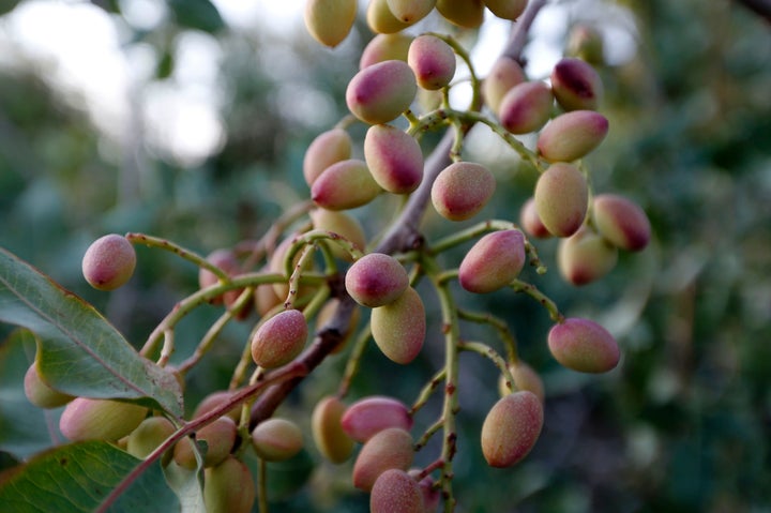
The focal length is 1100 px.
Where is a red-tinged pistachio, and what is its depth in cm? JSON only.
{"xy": [100, 419], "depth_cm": 27.6}
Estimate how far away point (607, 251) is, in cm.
35.5
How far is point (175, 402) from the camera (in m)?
0.275
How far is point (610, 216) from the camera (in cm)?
34.8
